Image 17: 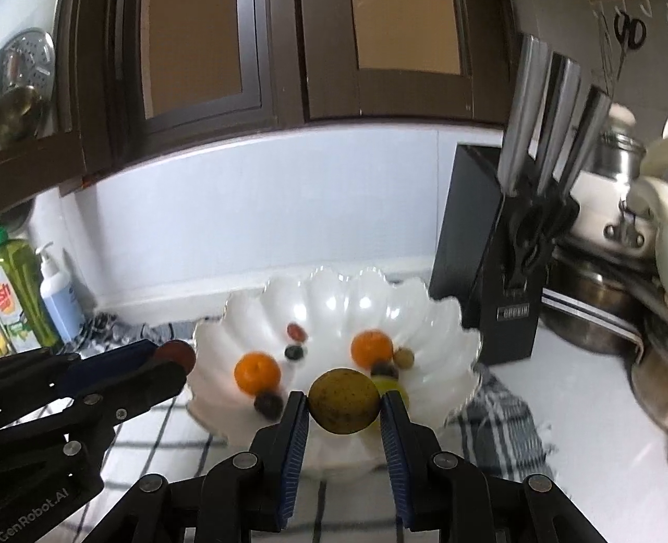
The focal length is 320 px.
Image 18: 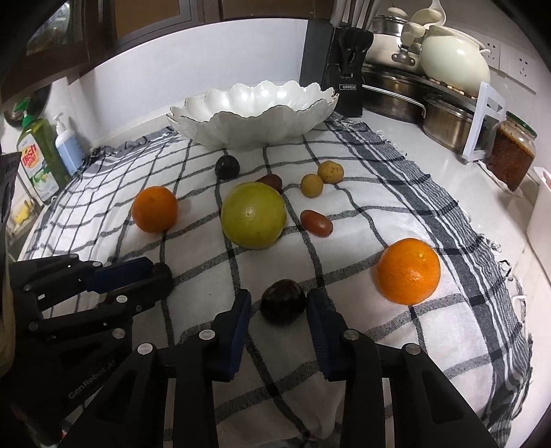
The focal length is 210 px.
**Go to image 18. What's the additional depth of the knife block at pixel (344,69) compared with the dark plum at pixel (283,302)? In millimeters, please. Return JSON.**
{"estimate_mm": 186}

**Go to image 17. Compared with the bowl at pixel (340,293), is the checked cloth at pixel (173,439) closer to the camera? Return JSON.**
{"estimate": true}

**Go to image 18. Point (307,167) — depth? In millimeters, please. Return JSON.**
{"estimate_mm": 238}

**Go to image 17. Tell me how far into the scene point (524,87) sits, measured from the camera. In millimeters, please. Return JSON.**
{"estimate_mm": 171}

